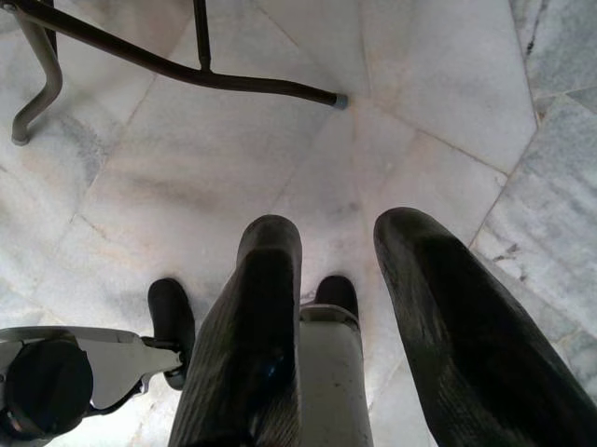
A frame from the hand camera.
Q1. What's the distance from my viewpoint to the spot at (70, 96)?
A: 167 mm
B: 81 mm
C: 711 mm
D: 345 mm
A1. C

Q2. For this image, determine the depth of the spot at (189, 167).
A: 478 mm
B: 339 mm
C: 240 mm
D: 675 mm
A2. D

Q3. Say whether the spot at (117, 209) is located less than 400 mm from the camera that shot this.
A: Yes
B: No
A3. B

